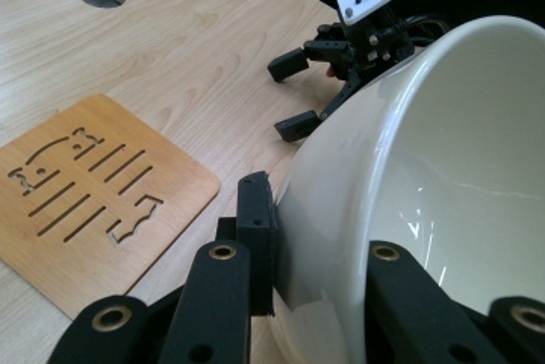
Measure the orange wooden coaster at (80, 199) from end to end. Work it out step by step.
Real size ~ 13.9 cm
Edges: (11, 265), (138, 120)
Size in the image = sqrt((138 - 11)**2 + (265 - 120)**2) = 193 px
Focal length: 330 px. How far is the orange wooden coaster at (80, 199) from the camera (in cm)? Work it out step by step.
Depth = focal length * real size / size in the image = 330 * 13.9 / 193 = 23.8 cm
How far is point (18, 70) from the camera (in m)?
0.282
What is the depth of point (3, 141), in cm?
24.3
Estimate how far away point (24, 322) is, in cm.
18.7
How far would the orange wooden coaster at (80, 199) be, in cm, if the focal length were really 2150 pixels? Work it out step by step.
Depth = focal length * real size / size in the image = 2150 * 13.9 / 193 = 154.8 cm
